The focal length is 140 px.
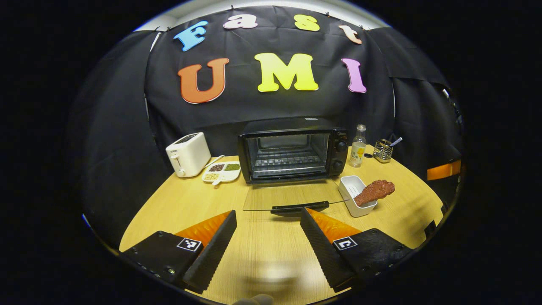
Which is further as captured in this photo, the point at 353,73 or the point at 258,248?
the point at 353,73

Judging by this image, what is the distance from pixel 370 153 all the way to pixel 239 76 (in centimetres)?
82.9

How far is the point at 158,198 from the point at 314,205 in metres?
0.555

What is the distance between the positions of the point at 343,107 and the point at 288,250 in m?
0.819

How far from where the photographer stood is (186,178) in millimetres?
513

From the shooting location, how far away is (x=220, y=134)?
682mm

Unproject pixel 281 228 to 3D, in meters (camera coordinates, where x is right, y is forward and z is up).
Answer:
(0.028, 0.280, -0.196)

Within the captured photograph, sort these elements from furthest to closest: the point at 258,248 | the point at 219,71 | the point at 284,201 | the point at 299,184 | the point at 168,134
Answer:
the point at 168,134 > the point at 219,71 > the point at 299,184 > the point at 284,201 > the point at 258,248

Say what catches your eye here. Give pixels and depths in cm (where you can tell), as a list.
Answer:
- divided snack plate [221, 171]: 52.0 cm
- bottle [358, 145]: 44.3 cm
- wire holder [383, 150]
- black electric oven [292, 154]: 54.3 cm
- white toaster [187, 153]: 47.1 cm
- white dish [351, 188]

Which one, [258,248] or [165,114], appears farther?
[165,114]

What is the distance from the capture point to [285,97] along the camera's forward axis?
0.642 metres

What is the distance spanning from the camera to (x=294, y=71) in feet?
1.947

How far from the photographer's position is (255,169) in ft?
1.516

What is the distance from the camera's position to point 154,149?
0.598m

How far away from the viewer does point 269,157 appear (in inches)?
21.14

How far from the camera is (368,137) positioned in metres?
0.756

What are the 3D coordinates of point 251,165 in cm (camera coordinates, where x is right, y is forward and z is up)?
(-5.9, 43.7, -3.6)

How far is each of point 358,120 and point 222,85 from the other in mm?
837
